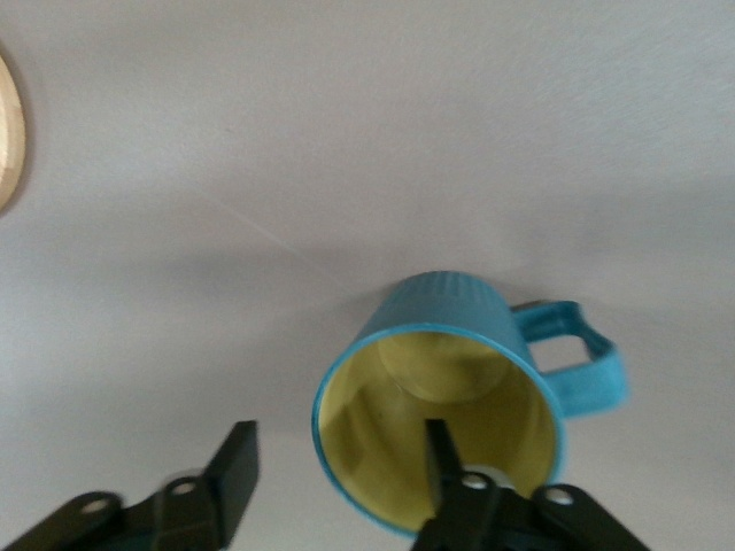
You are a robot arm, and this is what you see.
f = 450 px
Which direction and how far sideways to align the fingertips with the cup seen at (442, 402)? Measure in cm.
right 4.9 centimeters
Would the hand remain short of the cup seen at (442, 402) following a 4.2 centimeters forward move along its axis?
yes
